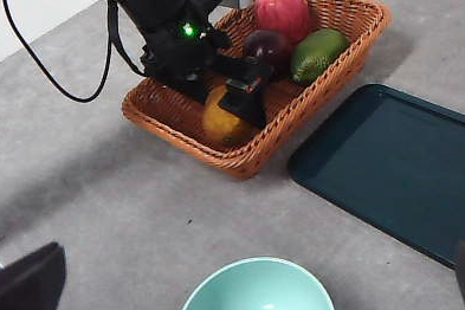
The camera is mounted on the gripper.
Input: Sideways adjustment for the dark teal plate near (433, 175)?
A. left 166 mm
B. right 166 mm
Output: B
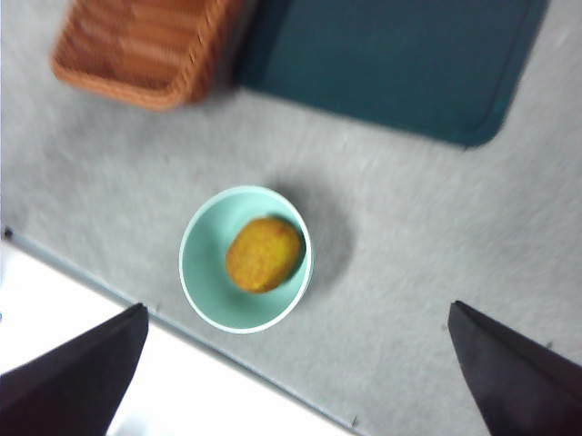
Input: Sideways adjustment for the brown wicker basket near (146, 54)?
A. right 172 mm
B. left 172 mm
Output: B
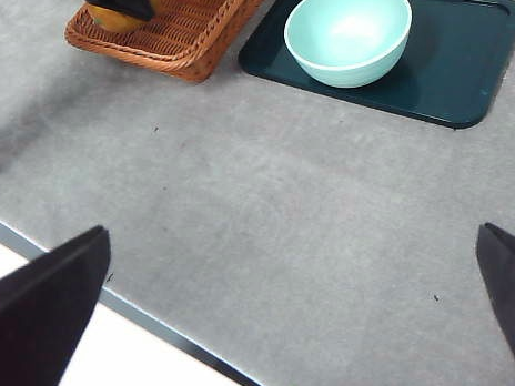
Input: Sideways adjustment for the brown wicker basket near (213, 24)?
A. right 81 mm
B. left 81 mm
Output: B
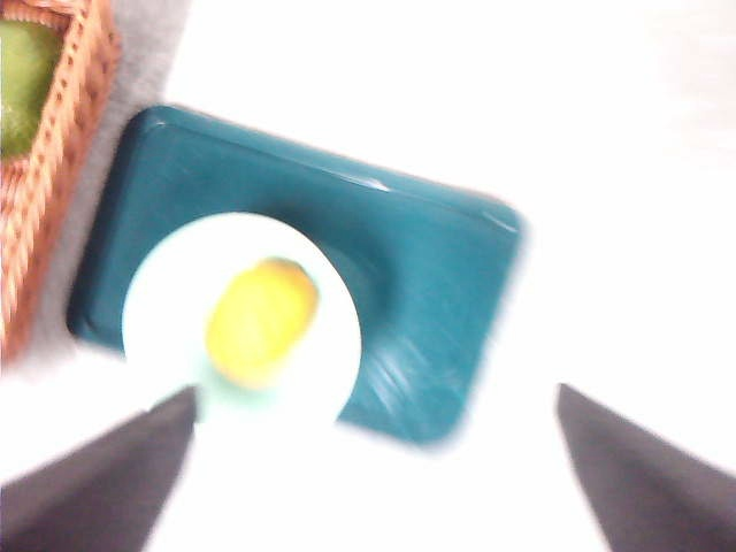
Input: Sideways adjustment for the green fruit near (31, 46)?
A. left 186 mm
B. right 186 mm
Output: A
